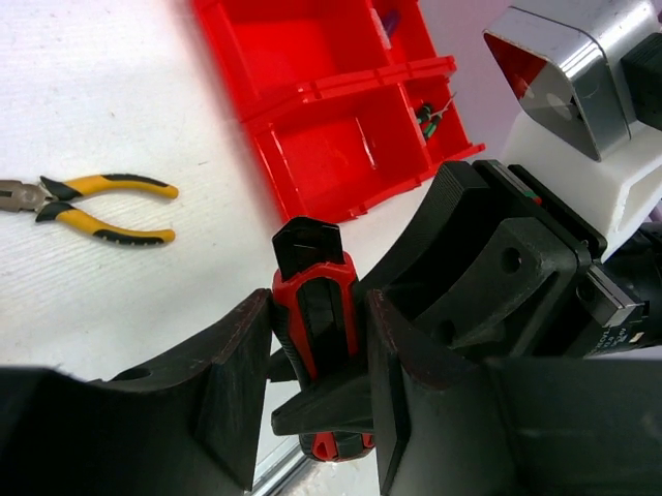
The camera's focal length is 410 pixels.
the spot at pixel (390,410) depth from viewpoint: 82 mm
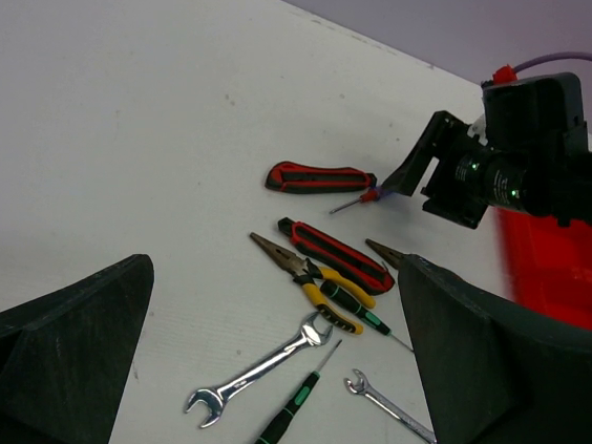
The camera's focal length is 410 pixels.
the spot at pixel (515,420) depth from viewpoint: 75 mm
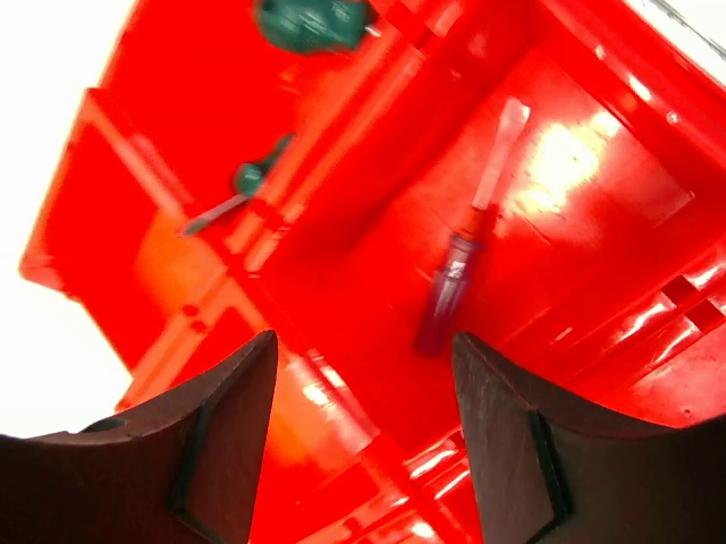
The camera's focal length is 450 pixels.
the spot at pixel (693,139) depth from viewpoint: 147 mm
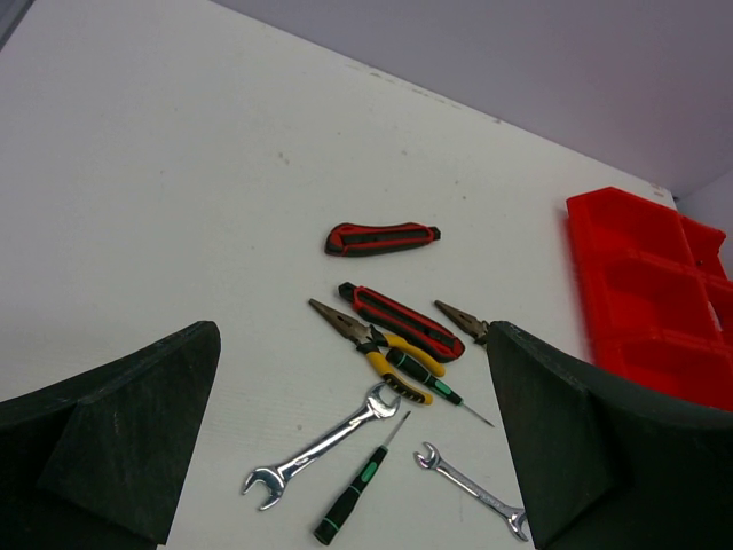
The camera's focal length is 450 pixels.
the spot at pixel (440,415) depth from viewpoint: 471 mm
